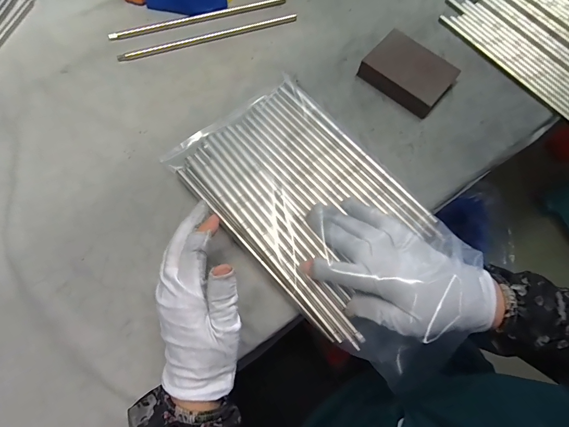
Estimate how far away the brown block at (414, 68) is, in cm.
40.2
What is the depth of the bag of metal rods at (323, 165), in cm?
33.4
